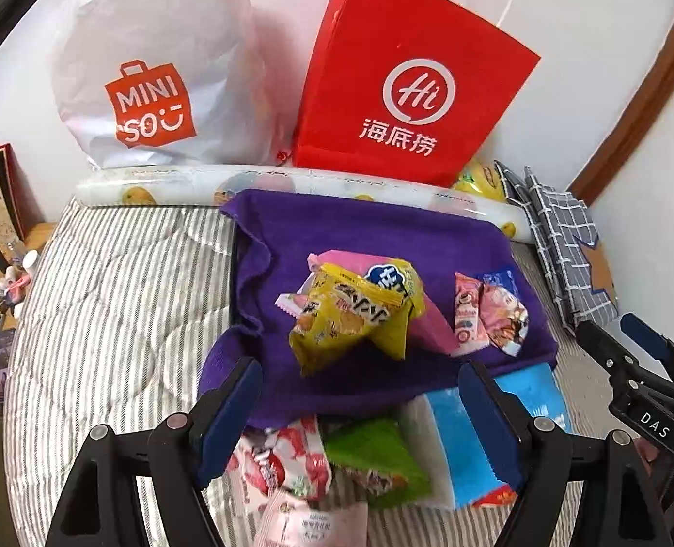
> how much behind point (424,85) is point (600,291)
(A) 1 inch
(B) 3 inches
(C) 2 inches
(D) 5 inches
(D)
> Find out if point (490,158) is farther than 40 inches from the camera
(A) No
(B) Yes
(A)
> distance camera point (436,249)
(A) 29 inches
(B) 14 inches
(B)
> Compare the depth of point (169,129) and point (236,376). Which is farther?
(A) point (236,376)
(B) point (169,129)
(B)
> How far away from the viewer does point (368,90) sit?
(A) 11 inches
(B) 6 inches
(A)
> If I drew a straight line from point (169,129) to point (236,376), how long would it be?
(A) 23 inches
(B) 15 inches
(C) 10 inches
(D) 7 inches
(C)
